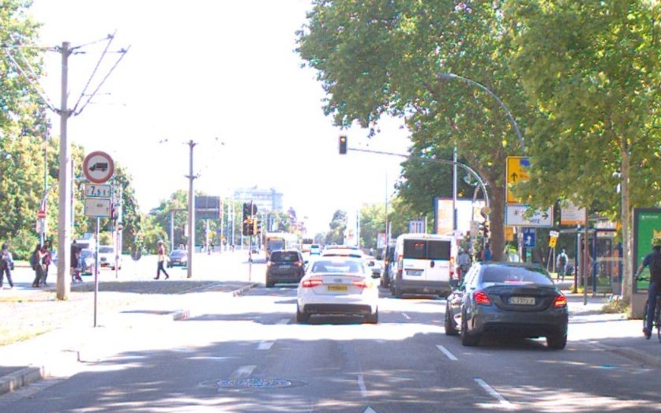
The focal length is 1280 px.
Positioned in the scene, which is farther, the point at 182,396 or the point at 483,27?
the point at 483,27

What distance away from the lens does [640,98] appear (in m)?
30.9

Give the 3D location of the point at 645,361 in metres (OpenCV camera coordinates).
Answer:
(4.82, 2.25, 19.36)

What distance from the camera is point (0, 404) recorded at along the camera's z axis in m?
13.2

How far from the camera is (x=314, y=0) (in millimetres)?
61146

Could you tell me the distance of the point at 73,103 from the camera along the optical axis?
37663mm

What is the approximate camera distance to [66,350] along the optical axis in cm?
1835

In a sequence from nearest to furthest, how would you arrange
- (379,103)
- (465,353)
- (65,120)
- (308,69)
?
1. (465,353)
2. (65,120)
3. (379,103)
4. (308,69)

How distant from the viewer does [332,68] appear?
52169 millimetres

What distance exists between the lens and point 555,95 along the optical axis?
31.3 metres

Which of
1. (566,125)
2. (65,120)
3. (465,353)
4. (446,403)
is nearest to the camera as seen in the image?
(446,403)

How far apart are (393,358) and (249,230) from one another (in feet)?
161

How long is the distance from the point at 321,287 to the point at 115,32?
13.0 m

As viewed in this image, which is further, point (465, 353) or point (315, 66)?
point (315, 66)

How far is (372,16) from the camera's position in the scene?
183 ft

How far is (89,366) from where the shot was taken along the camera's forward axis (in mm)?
17409

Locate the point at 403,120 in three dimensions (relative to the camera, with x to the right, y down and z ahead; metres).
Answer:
(3.11, -3.46, 54.05)

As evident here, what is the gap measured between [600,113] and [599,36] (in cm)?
256

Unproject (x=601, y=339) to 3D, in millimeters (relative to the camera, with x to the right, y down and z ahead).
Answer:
(5009, 2359, 23444)

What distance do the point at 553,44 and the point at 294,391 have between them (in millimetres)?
20524

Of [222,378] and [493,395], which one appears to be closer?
[493,395]

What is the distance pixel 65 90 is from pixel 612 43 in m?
15.7

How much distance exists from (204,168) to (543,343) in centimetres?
4971
